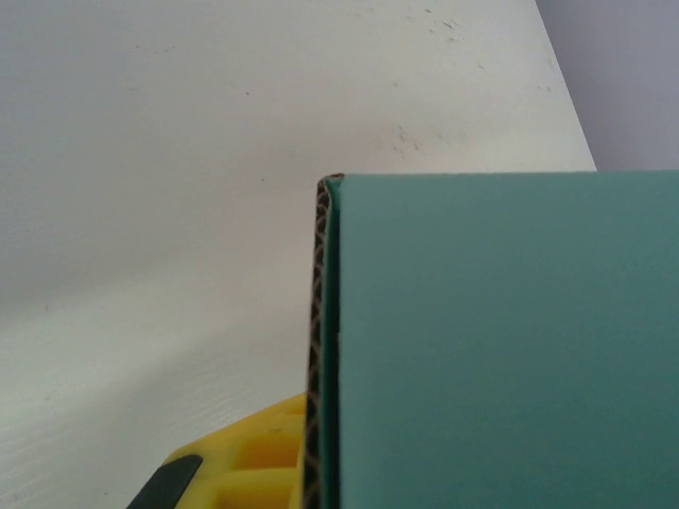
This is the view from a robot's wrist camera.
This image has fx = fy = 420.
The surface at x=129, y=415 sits 171 millimeters from the camera.
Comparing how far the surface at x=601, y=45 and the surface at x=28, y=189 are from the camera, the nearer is the surface at x=28, y=189.
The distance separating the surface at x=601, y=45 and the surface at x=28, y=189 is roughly 638 millimeters.
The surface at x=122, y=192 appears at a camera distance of 188 millimeters.
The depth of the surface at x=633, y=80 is 514 millimeters.
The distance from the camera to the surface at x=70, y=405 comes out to 160 millimeters.
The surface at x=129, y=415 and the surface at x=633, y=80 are 639 millimeters apart.
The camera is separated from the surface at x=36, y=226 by 165 millimeters.
